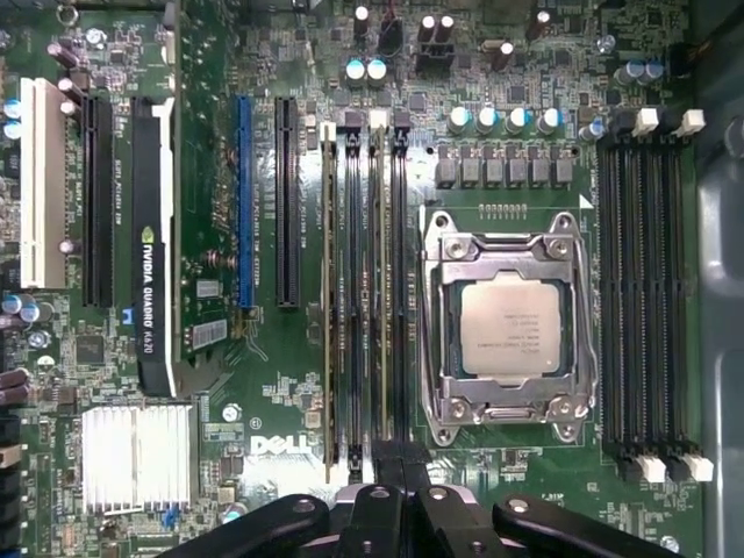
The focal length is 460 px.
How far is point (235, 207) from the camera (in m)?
0.19
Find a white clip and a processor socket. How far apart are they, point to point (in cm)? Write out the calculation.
White clip: pixel (378, 119), depth: about 18.7 cm
Processor socket: pixel (507, 329), depth: about 19.8 cm
Offset in the image plane: about 10.3 cm
Depth offset = 19.8 - 18.7 = 1.1 cm
Distance = sqrt(offset in the image plane^2 + depth offset^2) = sqrt(10.3^2 + 1.1^2) = 10.4 cm
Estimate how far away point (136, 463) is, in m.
0.19
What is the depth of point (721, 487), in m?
0.20
